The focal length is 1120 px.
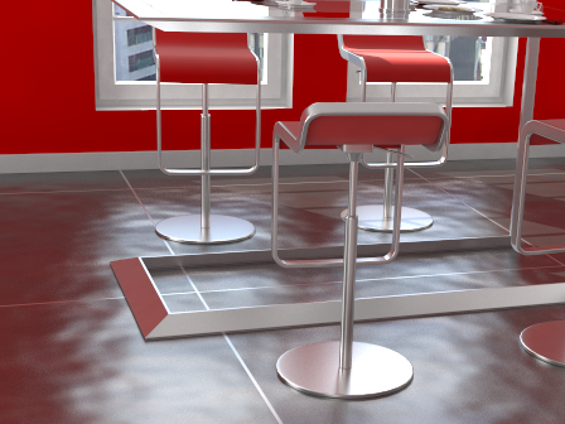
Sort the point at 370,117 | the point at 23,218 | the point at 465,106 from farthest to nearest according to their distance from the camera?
the point at 465,106
the point at 23,218
the point at 370,117

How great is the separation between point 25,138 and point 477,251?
235cm

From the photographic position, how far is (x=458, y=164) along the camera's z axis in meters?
6.18

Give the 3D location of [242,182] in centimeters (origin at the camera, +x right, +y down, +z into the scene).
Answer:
(-19, -14, 564)

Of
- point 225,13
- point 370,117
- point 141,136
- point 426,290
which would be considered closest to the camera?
point 370,117

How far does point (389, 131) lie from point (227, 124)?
9.67ft

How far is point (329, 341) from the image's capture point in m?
3.58

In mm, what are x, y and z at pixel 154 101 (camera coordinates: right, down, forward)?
(-645, -559, 5904)

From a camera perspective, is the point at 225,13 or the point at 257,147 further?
the point at 257,147

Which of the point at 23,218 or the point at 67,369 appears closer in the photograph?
the point at 67,369

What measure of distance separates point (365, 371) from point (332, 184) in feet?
7.78

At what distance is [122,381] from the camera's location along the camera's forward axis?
329 cm

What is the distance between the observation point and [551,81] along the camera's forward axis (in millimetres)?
6346

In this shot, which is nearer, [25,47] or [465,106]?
[25,47]

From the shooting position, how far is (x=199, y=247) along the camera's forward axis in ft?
15.0

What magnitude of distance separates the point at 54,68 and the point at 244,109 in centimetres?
95

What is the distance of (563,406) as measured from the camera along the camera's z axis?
10.3 ft

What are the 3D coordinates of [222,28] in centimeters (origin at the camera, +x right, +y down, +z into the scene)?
(-17, -55, 346)

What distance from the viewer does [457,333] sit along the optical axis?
3.70 m

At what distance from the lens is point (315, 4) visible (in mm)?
3876

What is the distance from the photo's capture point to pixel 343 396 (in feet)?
10.5

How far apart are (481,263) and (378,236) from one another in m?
0.52

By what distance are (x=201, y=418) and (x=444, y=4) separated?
193 cm
